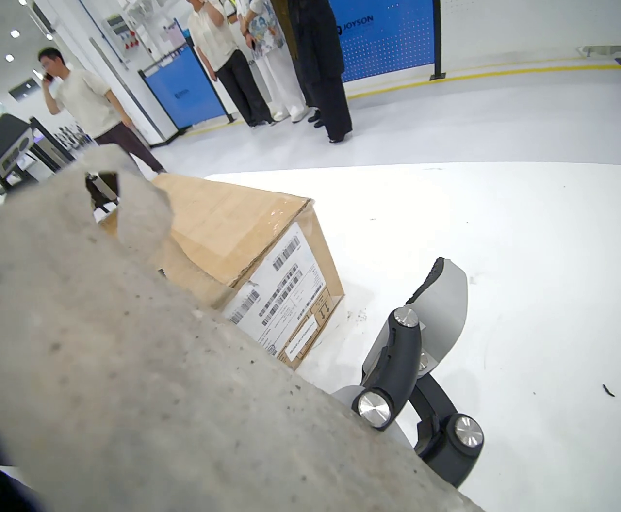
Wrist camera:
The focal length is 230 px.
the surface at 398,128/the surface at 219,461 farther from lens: the surface at 398,128
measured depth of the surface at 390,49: 2.13 m
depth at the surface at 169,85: 3.42 m
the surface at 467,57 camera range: 1.92 m
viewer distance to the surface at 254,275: 0.17 m
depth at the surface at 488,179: 0.33 m
